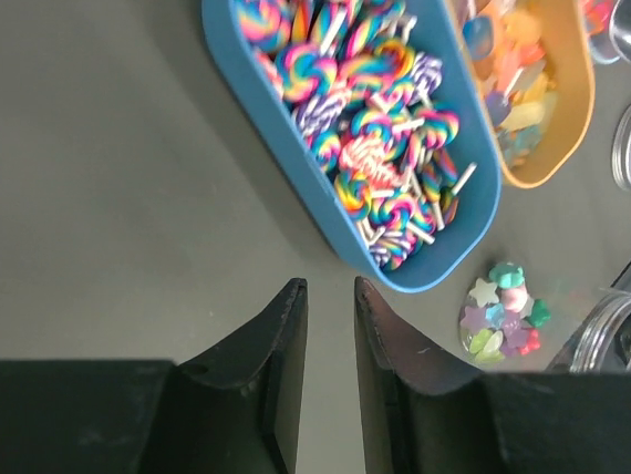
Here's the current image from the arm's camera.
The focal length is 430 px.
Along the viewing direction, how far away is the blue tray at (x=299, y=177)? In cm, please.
20.4
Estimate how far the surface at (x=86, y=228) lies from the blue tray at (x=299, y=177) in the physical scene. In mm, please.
94
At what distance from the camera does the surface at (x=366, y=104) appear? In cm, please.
22.3
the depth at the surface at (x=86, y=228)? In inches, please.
7.2
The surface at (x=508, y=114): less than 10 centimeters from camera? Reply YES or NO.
NO
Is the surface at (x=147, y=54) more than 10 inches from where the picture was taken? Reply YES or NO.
NO
